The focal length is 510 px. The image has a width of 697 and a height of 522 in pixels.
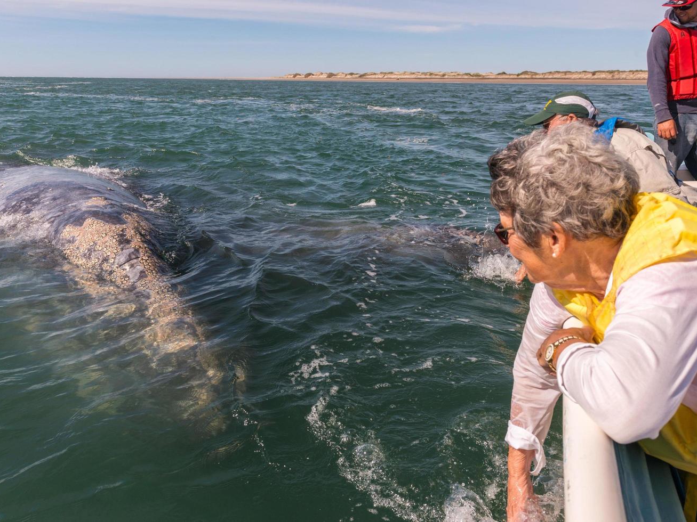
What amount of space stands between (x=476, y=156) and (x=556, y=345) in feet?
46.4

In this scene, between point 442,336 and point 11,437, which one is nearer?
point 11,437

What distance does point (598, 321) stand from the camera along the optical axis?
6.66 ft

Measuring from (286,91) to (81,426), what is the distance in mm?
59468

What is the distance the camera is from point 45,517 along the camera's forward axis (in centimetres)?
310

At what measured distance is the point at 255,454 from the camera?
3.64 meters

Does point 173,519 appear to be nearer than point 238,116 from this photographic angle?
Yes

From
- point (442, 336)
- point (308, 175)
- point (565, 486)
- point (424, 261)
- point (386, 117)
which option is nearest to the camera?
point (565, 486)

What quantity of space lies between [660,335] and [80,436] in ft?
12.8

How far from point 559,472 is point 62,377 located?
413 centimetres

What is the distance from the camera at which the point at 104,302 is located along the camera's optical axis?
5.75 m

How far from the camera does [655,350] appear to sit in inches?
60.3

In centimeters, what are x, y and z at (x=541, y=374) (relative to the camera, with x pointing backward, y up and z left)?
(-251, -56, -95)

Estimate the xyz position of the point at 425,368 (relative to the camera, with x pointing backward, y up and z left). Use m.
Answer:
(-4.73, -1.00, -0.72)

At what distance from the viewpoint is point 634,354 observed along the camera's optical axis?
1.55 metres

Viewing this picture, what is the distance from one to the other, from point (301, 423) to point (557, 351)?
2466mm

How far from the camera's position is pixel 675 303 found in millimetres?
1563

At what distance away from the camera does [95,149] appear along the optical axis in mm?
15875

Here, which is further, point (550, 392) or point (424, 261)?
point (424, 261)

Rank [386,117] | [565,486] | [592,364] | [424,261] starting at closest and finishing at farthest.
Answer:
[592,364] < [565,486] < [424,261] < [386,117]

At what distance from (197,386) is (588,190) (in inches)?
144

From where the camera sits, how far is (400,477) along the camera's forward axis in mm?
3408

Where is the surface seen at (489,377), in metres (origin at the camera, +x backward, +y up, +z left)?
(-4.60, -1.05, -1.28)
